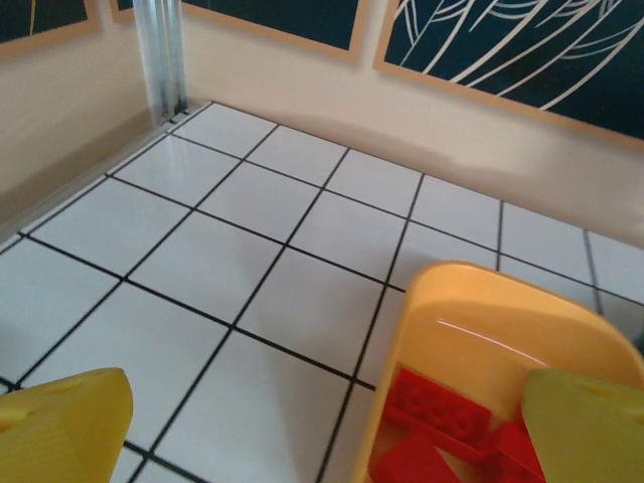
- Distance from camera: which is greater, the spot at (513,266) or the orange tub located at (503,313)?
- the spot at (513,266)
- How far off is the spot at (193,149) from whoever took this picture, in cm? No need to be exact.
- around 46 cm
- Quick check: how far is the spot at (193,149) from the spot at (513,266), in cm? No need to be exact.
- around 37 cm
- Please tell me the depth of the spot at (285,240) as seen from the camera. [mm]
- around 379 mm
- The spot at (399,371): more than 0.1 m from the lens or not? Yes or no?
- yes
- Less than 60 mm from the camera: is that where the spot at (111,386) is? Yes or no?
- no
